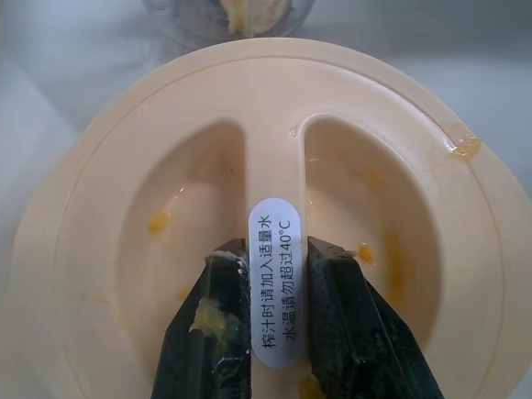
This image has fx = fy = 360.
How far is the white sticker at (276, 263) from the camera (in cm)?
9.2
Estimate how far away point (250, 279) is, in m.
0.091
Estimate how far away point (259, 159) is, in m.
0.104
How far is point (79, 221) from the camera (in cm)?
10.5
